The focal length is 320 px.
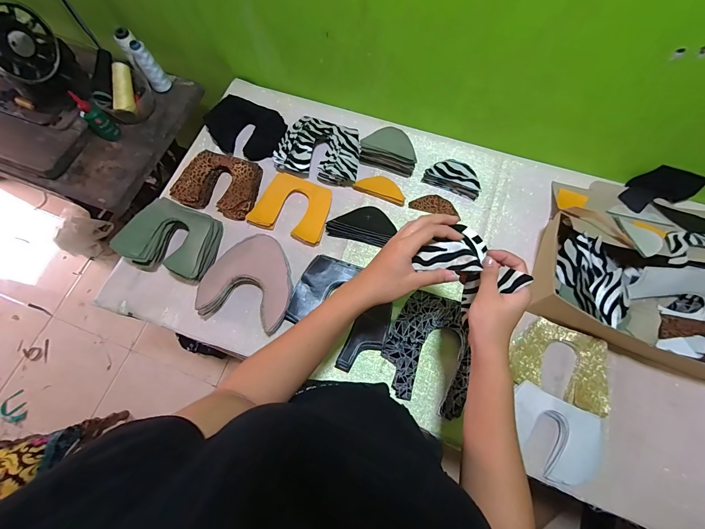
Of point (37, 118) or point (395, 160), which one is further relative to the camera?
point (37, 118)

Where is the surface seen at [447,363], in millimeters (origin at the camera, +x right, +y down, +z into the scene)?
(170, 178, 570)

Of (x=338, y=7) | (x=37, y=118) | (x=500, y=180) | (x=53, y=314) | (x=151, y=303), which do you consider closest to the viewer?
(x=338, y=7)

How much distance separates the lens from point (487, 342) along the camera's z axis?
1.142 ft

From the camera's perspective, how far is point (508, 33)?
52.3 centimetres

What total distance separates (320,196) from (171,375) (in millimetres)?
1128

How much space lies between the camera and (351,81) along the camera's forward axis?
0.713 m

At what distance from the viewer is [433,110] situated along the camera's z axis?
69.2 centimetres

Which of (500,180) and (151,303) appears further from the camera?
(500,180)

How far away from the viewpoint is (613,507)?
0.512 m

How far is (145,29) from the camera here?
2.553 ft

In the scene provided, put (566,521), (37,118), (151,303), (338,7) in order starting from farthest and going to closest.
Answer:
(566,521)
(37,118)
(151,303)
(338,7)

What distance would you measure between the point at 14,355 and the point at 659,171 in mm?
2260

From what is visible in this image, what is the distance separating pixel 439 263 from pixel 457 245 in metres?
0.030

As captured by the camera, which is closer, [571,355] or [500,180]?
[571,355]

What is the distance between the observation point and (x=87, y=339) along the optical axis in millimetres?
1366

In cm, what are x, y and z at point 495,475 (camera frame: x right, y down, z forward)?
(14.7, 21.7, 32.7)

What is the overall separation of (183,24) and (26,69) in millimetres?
340

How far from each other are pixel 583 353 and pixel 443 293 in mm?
256

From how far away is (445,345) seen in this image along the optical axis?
0.577 meters

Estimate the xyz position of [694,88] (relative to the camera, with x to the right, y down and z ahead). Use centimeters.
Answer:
(52.5, -27.0, 48.8)

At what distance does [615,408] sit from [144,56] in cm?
120.4

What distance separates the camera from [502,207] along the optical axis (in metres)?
0.681
